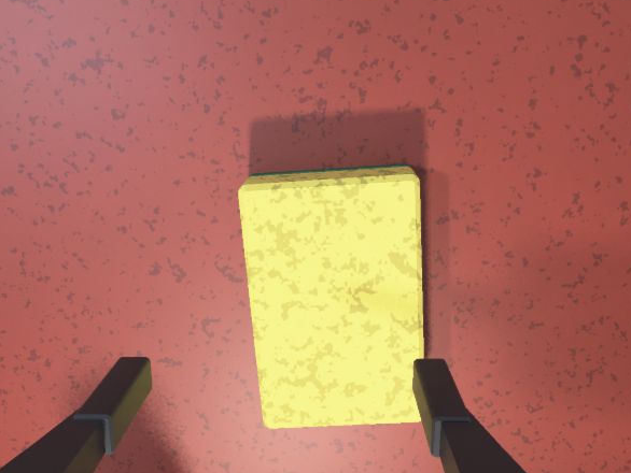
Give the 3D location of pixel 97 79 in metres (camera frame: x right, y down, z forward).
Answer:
(-0.080, -0.058, 0.232)

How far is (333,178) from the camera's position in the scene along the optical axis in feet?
0.702

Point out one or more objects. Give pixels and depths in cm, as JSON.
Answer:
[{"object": "sponge", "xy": [335, 292], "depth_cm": 22.3}]

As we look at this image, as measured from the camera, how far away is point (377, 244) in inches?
8.56

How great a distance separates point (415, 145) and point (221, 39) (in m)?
0.081

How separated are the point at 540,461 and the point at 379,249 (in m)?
0.130

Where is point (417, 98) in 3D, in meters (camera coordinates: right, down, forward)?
(0.037, -0.051, 0.230)

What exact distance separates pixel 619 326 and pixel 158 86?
0.203m

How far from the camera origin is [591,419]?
0.262 metres

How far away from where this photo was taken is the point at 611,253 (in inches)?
9.55

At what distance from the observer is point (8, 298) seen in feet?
0.842

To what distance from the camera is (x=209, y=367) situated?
0.262 m

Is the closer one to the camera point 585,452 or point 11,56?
point 11,56

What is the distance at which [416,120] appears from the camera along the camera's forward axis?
232mm

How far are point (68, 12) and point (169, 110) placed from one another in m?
0.048

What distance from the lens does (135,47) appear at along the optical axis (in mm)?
229
